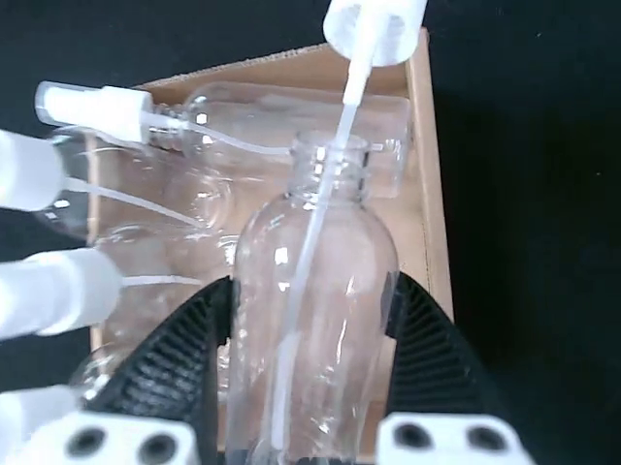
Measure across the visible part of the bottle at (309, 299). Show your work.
Physical size ≈ 4.4 cm
Edge pixels: (235, 296), (389, 304)
Size in the image = √((389 − 235)² + (304 − 296)²) = 154 px
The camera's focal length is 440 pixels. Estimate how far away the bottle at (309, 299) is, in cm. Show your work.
Distance from the camera = focal length × physical size ÷ size in the image = 440 × 4.4 ÷ 154 = 12.6 cm
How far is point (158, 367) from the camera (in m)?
0.10
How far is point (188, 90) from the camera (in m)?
0.20
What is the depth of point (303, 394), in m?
0.12
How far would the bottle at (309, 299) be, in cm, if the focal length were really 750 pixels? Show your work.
Distance from the camera = focal length × physical size ÷ size in the image = 750 × 4.4 ÷ 154 = 21.4 cm
